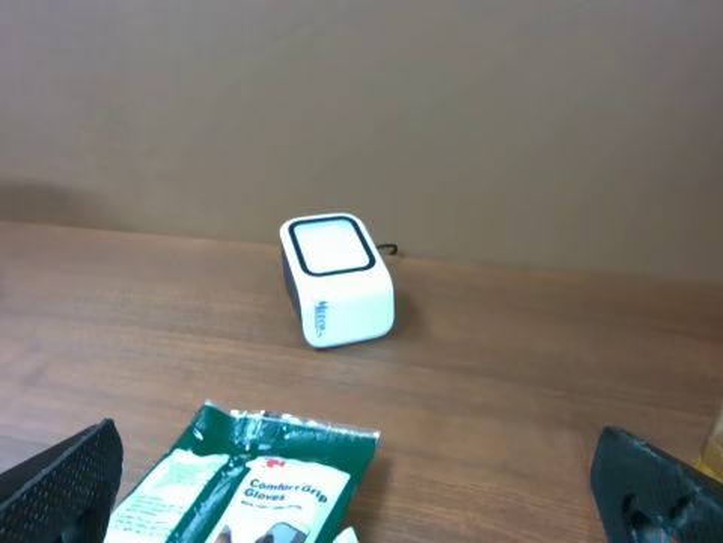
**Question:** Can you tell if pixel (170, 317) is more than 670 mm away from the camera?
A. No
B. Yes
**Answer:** A

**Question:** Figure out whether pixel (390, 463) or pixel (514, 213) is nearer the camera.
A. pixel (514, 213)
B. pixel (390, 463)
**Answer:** B

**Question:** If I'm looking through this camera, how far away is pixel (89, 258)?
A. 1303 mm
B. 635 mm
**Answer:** B

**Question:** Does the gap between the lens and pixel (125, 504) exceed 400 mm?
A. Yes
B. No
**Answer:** B

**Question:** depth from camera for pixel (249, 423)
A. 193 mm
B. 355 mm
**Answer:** B

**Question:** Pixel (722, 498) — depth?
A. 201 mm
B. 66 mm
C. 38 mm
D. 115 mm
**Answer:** B

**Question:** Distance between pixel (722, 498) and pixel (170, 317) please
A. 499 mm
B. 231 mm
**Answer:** A

